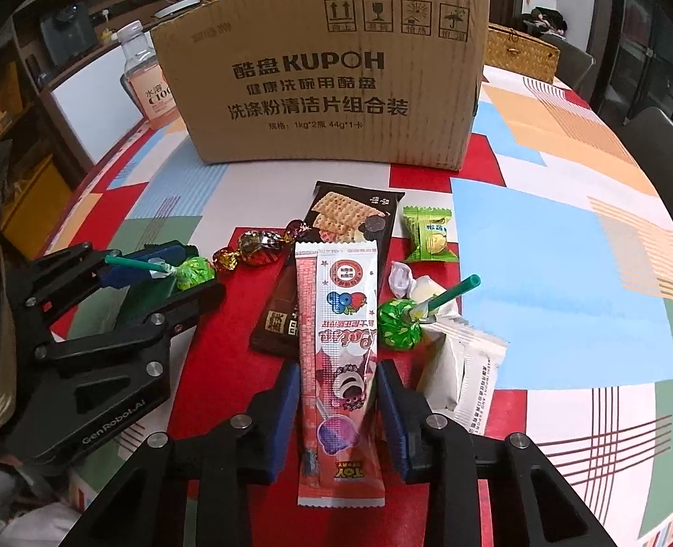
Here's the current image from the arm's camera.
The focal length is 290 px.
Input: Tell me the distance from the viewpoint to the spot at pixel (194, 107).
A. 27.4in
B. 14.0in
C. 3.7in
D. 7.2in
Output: D. 7.2in
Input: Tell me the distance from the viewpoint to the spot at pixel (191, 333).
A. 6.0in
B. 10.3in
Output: A. 6.0in
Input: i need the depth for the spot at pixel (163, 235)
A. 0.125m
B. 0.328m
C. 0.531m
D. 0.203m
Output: D. 0.203m
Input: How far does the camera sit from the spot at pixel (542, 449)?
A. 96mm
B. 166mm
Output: A. 96mm
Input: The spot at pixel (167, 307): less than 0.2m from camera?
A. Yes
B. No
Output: A. Yes
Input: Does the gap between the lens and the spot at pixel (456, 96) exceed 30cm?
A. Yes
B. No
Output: B. No
